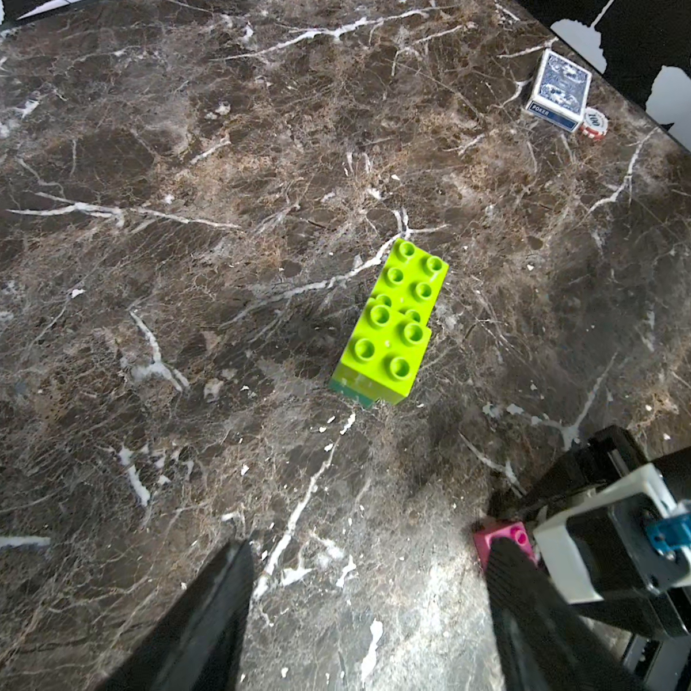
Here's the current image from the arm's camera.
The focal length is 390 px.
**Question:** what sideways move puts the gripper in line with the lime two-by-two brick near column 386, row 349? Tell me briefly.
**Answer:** Close to 1.0 cm to the right.

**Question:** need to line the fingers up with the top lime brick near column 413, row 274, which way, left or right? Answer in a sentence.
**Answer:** It's right for the top lime brick near column 413, row 274.

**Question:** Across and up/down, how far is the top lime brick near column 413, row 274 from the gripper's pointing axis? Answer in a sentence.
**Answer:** It's 2.6 cm to the right and 2.3 cm up in the gripper's frame.

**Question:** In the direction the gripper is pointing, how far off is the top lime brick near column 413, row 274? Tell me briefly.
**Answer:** About 13.0 cm, forward only.

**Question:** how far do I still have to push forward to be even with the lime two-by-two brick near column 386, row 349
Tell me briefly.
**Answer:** Approximately 8.2 cm.

